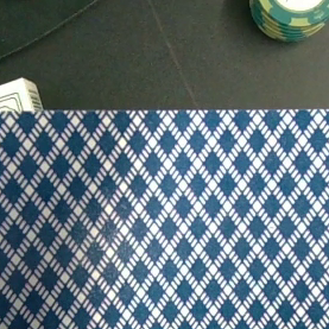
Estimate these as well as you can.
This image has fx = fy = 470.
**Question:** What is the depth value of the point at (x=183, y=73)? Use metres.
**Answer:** About 0.241 metres

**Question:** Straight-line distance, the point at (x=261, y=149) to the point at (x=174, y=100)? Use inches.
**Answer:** About 7.1 inches

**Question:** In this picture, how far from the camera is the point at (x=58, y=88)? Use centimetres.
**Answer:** About 24.7 centimetres

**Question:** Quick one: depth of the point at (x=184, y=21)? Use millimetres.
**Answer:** About 241 millimetres

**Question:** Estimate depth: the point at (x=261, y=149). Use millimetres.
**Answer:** About 64 millimetres

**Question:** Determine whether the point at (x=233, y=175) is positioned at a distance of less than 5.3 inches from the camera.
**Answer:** Yes

